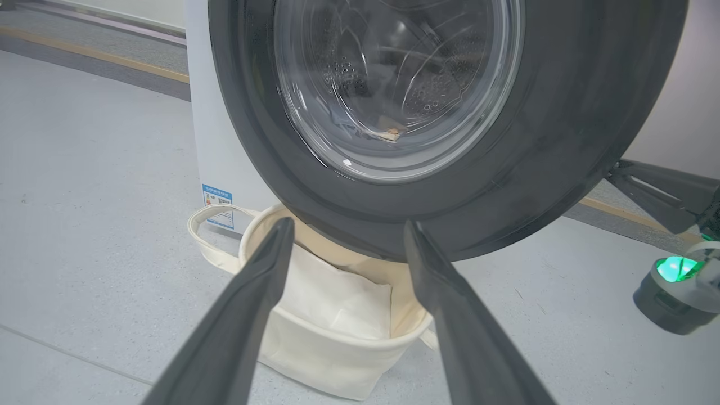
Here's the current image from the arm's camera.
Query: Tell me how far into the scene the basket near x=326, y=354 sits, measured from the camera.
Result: Roughly 0.364 m
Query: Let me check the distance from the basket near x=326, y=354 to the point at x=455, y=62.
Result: Roughly 0.436 m
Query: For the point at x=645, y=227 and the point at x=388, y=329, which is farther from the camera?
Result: The point at x=645, y=227
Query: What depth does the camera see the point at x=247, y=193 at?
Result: Roughly 0.566 m
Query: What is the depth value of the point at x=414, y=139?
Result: Roughly 0.459 m
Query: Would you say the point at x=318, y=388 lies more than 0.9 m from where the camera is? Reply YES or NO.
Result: NO
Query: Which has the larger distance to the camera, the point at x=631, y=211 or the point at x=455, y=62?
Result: The point at x=631, y=211
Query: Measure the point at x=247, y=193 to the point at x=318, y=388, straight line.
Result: Roughly 0.375 m
